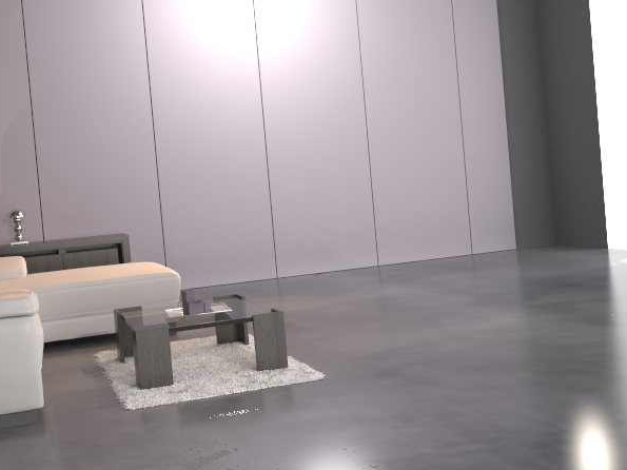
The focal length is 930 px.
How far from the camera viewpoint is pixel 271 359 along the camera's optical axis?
446 cm

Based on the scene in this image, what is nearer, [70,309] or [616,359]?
[616,359]

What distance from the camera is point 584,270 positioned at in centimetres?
724

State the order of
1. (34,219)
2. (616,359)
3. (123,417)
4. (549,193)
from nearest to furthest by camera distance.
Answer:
1. (123,417)
2. (616,359)
3. (34,219)
4. (549,193)

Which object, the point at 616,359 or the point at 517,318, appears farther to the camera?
the point at 517,318

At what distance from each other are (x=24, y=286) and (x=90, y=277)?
381 mm

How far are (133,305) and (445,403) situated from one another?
8.84 ft

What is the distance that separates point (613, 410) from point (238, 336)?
2.50 metres

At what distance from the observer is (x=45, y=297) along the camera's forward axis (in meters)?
5.59

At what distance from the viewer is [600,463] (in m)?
2.78

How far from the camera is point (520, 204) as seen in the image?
935 cm

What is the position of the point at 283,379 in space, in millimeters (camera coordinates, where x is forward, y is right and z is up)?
(4207, -131, -647)

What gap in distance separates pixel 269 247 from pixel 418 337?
365 cm

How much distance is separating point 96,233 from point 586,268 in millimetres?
4084

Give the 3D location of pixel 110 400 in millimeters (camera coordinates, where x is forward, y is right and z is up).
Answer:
(4174, -898, -732)

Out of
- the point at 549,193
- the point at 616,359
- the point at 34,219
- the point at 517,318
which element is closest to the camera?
the point at 616,359

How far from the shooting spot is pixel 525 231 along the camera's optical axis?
30.8 ft

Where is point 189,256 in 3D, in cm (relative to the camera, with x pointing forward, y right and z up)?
(830, -110, -19)

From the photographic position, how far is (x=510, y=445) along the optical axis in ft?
9.92

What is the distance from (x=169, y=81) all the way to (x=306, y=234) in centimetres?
186

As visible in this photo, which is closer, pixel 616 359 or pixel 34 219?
pixel 616 359

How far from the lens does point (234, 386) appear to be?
13.7ft

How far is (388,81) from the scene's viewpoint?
29.0 feet
